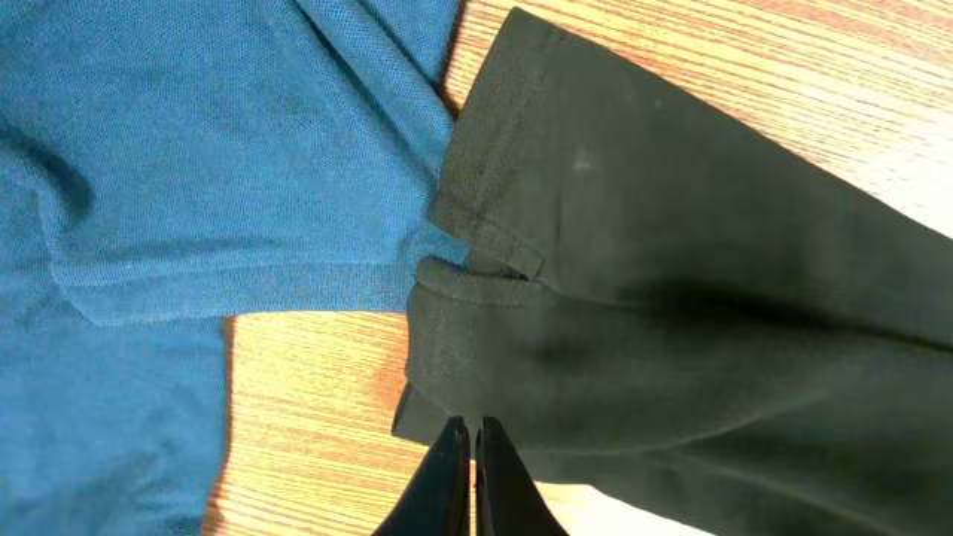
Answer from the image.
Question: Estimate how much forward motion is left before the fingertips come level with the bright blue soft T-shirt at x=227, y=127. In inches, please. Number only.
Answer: 4

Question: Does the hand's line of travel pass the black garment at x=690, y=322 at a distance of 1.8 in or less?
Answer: nope

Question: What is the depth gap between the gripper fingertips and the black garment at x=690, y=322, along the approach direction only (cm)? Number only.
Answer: 10

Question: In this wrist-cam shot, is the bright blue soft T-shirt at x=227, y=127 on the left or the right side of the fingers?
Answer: left

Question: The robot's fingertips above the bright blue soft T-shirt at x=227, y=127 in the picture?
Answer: nope

